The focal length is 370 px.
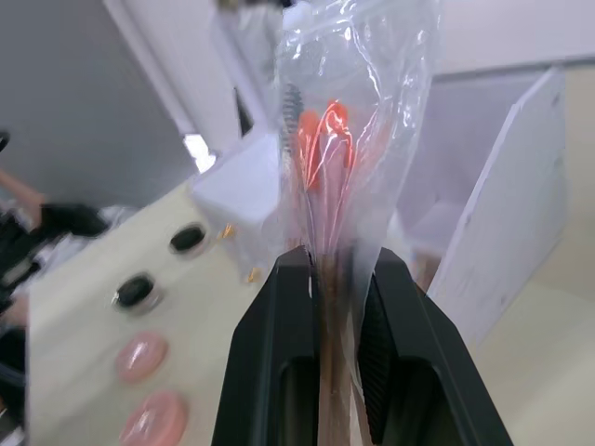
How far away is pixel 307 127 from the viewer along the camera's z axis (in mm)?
104

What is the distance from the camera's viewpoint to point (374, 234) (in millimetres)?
81

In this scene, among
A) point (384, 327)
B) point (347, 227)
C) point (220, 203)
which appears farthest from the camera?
point (220, 203)

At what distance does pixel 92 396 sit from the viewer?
366 mm

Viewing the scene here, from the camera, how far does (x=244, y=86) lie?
0.39 meters

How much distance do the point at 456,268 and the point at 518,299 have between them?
9.6cm

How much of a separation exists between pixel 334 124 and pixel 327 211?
2.6cm

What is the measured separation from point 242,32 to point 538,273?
12.98 inches

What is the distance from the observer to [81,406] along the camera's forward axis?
0.36 m

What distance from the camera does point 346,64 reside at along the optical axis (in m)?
0.10

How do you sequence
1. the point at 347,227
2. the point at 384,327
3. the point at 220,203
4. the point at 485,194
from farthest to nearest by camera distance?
the point at 220,203 > the point at 485,194 > the point at 347,227 > the point at 384,327

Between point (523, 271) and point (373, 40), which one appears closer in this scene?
point (373, 40)

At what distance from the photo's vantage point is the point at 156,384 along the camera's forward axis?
0.34m

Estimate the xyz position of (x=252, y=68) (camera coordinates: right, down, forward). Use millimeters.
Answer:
(-48, -156, 375)

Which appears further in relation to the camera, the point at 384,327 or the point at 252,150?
the point at 252,150

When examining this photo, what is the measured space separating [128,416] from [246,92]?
0.34 meters

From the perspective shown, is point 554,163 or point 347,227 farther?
point 554,163

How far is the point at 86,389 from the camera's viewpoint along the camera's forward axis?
37.7cm

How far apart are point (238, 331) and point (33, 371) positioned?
1.726 ft

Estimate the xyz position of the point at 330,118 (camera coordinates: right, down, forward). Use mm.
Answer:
(9, -28, 100)

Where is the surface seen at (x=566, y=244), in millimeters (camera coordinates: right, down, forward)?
(210, 20, 284)

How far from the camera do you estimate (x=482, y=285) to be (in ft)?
0.76

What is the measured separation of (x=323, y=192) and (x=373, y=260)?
0.02m
